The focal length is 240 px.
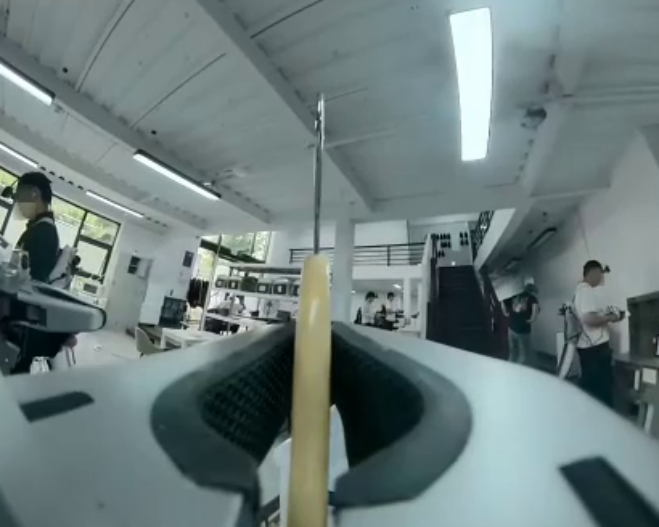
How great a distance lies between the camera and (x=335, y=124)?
1834mm

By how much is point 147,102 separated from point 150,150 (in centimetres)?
71.6

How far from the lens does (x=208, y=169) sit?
2.684 m

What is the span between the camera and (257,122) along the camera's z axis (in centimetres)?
183.9

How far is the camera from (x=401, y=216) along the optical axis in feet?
10.313

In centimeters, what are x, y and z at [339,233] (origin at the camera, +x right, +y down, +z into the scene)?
(14.9, -41.6, 340.4)

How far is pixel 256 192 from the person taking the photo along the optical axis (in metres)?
3.256

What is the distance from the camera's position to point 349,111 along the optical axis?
1.673 metres

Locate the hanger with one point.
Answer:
(307,410)

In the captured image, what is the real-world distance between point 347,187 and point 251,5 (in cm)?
195.9

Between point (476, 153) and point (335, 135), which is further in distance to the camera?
point (335, 135)

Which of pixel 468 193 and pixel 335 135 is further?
pixel 468 193

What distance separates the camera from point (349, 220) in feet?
11.113

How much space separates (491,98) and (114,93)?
117.47 inches

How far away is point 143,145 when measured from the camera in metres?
2.023

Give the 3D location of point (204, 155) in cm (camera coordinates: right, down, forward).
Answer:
(-144.3, -119.7, 236.8)

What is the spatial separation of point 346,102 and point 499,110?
1.260m

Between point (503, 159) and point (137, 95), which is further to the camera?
point (503, 159)
